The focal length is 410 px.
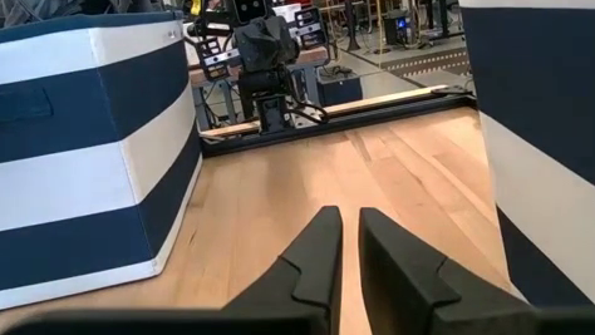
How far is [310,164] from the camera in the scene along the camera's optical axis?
0.646 metres

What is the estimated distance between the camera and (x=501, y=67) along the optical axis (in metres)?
0.200

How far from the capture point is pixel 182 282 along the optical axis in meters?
0.424

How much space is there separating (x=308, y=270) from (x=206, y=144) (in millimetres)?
737

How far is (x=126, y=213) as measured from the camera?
0.397 m

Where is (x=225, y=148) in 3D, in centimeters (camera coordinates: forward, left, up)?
(77.9, 13.6, 3.6)

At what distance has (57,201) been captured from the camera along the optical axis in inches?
15.15

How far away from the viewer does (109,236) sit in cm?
40.6

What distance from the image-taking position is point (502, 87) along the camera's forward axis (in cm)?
20.6

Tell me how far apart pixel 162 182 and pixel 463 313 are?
44.6 centimetres

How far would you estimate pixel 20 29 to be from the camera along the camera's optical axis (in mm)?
319

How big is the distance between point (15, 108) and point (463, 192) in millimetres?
454

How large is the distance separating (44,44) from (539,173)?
0.356 meters

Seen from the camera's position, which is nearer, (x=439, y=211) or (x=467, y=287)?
(x=467, y=287)

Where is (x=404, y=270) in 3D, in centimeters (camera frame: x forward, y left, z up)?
(7.1, -1.9, -1.8)

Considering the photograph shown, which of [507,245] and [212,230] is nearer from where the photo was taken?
[507,245]

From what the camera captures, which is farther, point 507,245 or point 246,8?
point 246,8

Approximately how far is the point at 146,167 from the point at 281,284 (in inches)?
15.19

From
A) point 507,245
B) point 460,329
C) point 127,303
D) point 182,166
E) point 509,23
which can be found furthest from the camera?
point 182,166

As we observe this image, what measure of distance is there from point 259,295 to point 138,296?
15.73 inches

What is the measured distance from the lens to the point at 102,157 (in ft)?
1.213

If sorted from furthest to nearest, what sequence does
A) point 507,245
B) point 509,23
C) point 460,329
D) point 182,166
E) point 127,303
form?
1. point 182,166
2. point 127,303
3. point 507,245
4. point 509,23
5. point 460,329

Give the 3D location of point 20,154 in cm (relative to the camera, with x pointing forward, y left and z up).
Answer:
(36.3, 24.2, 1.1)
